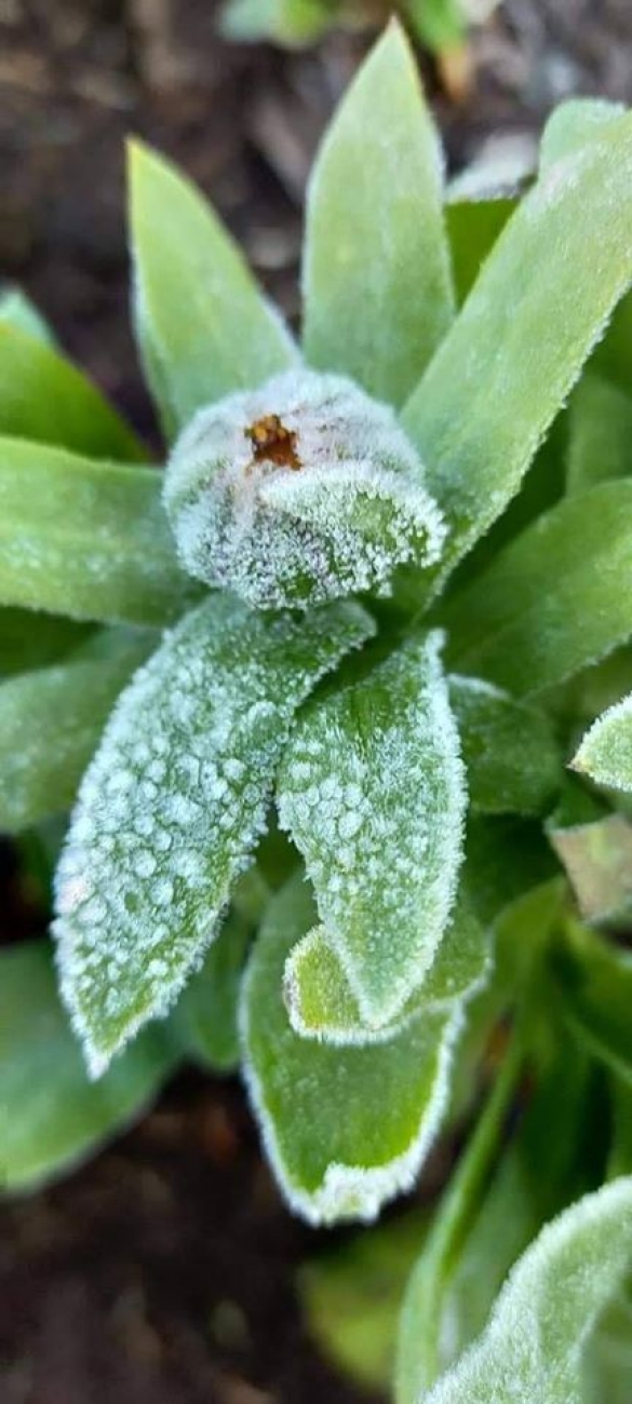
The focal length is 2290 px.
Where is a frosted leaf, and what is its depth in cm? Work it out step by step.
Pixel: (180, 806)
Opposite edges: (88, 1058), (265, 617)
Apparent size = √((265 - 88)² + (1058 - 617)²) = 475 px
Actual size ≈ 3.6 cm
Depth = focal length × actual size / apparent size = 2290 × 3.6 / 475 = 17.4 cm
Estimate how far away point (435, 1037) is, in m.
0.180
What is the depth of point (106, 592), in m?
0.190
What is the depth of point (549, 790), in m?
0.191
